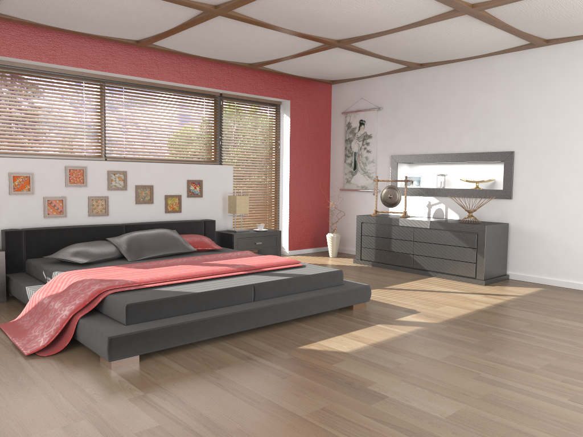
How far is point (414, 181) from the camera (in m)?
6.441
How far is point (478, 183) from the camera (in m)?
5.768
